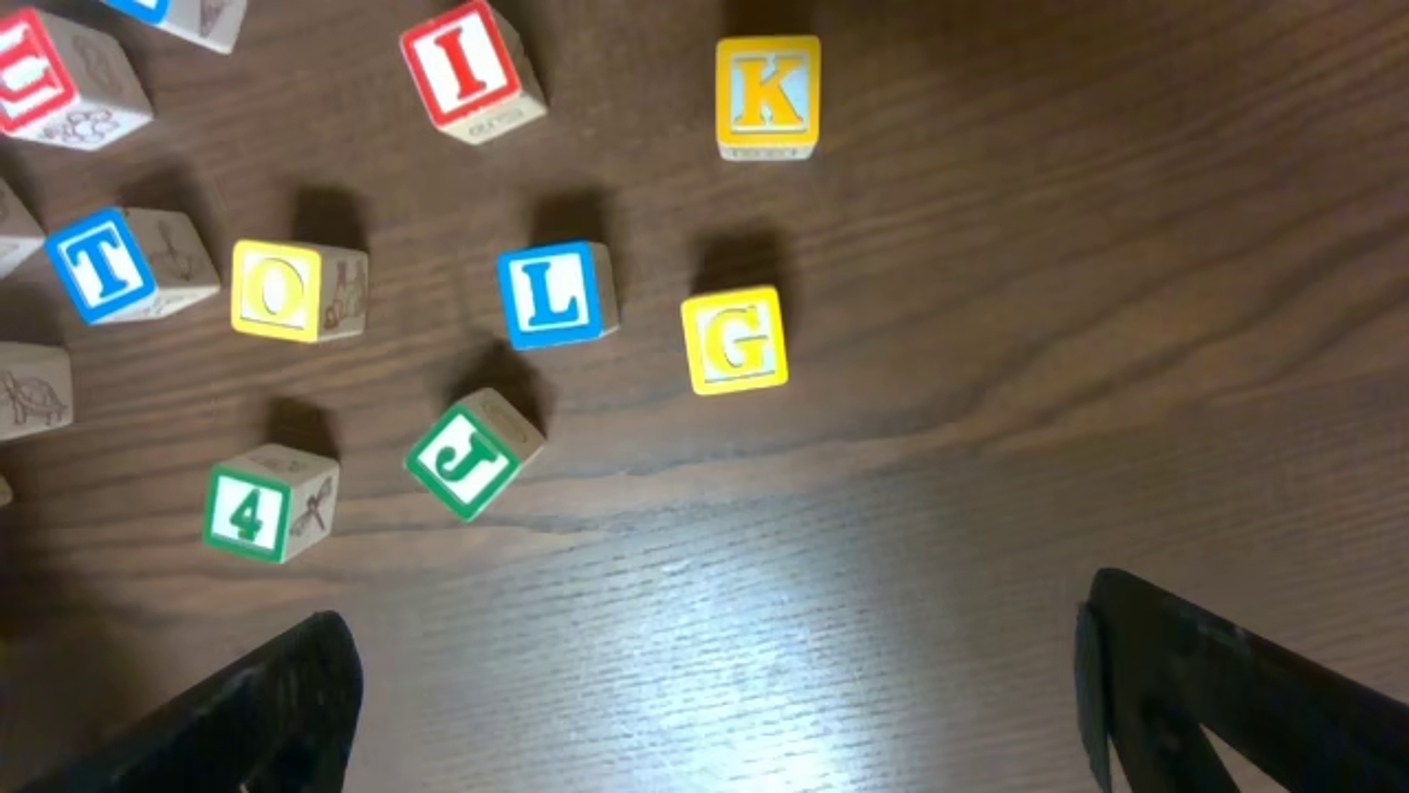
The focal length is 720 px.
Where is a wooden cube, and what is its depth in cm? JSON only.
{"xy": [271, 505], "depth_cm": 24.2}
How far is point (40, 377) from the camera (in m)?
0.259
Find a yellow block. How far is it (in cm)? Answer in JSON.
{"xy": [736, 351], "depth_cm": 22.1}
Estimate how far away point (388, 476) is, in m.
0.269
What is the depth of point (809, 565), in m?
0.263
